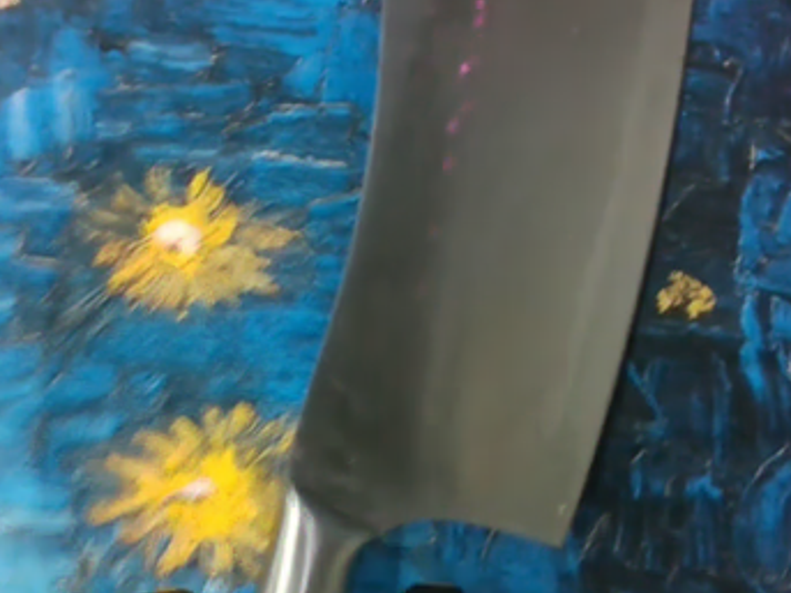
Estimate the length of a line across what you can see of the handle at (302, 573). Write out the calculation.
Real size ~ 2.1 cm
Opposite edges: (271, 564), (343, 585)
Size in the image = sqrt((343 - 271)**2 + (585 - 564)**2) = 75 px
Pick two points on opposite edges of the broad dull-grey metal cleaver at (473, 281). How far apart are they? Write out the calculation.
Real size ~ 8.0 cm
Opposite edges: (351, 257), (632, 313)
Size in the image = sqrt((632 - 351)**2 + (313 - 257)**2) = 287 px
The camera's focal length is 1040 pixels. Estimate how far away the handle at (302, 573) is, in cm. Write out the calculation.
Distance = focal length * real size / size in the image = 1040 * 2.1 / 75 = 29.1 cm
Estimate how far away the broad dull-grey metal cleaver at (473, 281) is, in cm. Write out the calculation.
Distance = focal length * real size / size in the image = 1040 * 8.0 / 287 = 29.0 cm
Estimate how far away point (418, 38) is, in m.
0.284
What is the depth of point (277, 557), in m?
0.283
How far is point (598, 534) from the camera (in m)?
0.295
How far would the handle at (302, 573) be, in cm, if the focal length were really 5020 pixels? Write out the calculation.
Distance = focal length * real size / size in the image = 5020 * 2.1 / 75 = 140.6 cm
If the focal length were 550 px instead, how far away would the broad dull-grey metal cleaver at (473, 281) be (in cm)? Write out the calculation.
Distance = focal length * real size / size in the image = 550 * 8.0 / 287 = 15.3 cm
